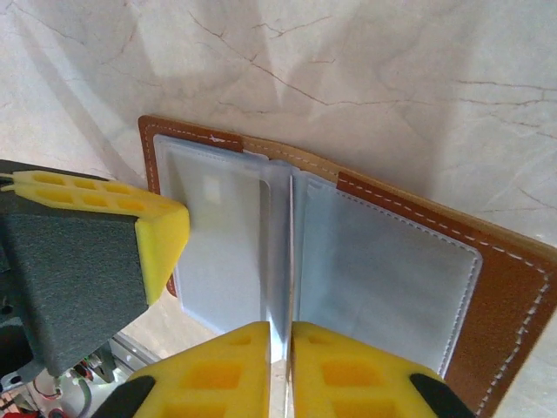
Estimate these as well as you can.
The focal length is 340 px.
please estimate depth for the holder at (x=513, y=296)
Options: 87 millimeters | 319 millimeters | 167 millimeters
87 millimeters
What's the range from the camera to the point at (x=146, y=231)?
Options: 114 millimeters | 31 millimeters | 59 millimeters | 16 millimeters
114 millimeters
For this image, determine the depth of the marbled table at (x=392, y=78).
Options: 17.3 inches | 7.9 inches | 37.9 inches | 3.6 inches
3.6 inches
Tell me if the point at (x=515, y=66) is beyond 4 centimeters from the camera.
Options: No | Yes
Yes
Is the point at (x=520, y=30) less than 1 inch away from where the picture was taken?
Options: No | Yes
No
